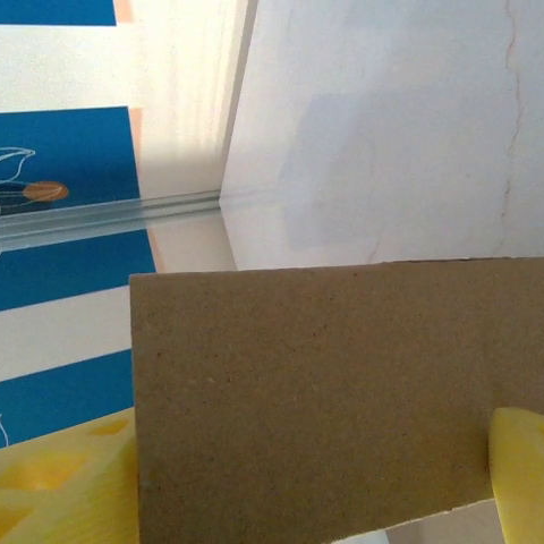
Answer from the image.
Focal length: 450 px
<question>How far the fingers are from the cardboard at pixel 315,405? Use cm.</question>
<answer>Roughly 1.3 centimeters.</answer>
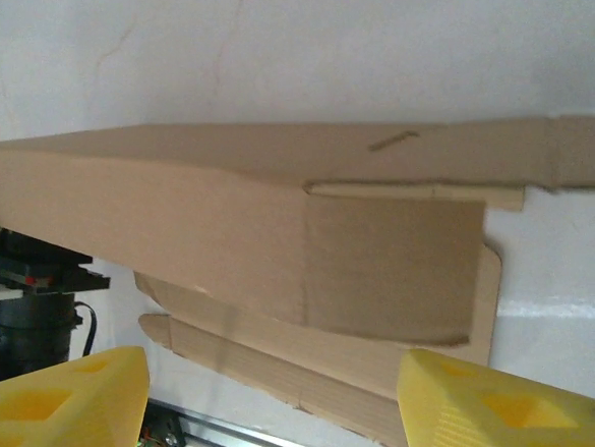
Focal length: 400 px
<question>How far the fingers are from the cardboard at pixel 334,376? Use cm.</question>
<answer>Roughly 27.1 centimeters.</answer>
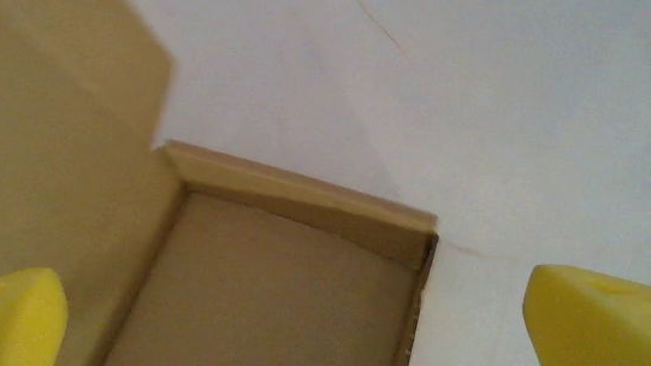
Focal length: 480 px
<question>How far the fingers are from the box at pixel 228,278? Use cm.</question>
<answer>Roughly 20.0 centimeters.</answer>
